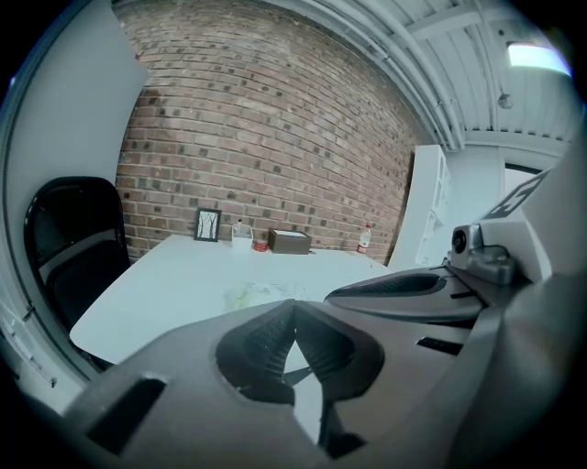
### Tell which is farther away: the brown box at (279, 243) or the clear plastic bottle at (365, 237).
The clear plastic bottle

